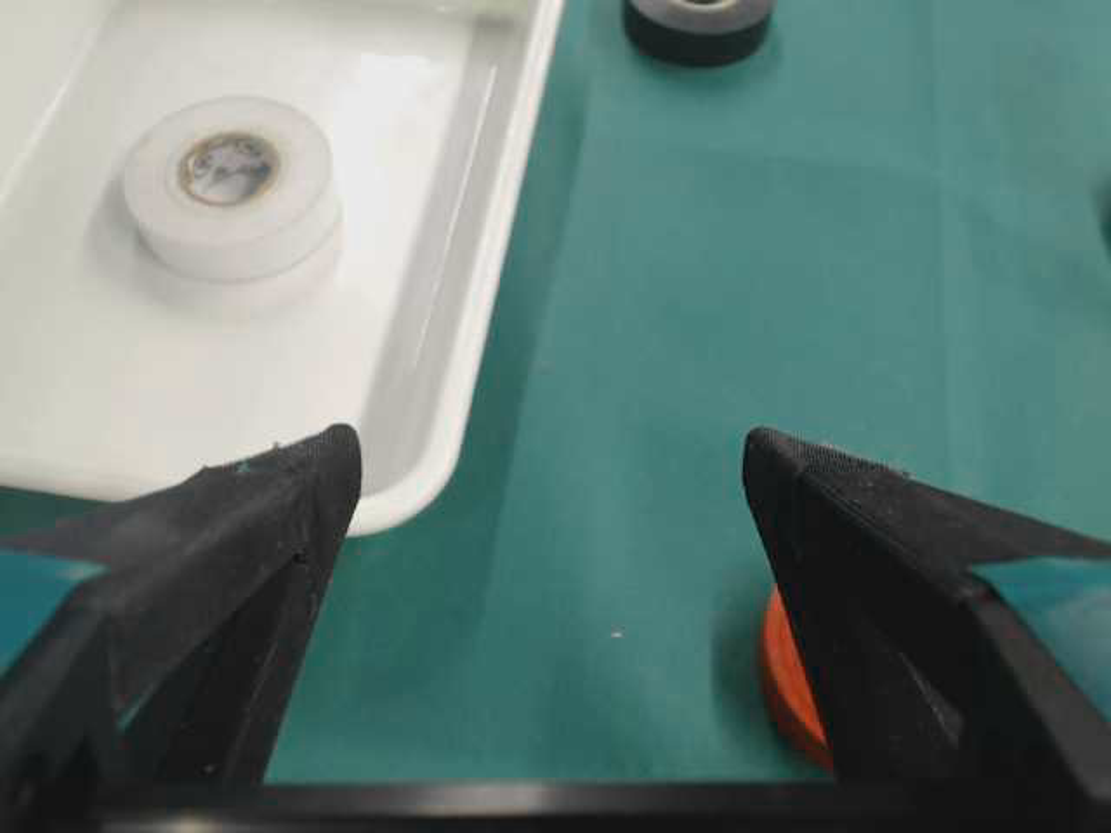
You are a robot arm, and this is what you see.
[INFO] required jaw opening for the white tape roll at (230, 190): 73 mm
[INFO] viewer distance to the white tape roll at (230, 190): 408 mm
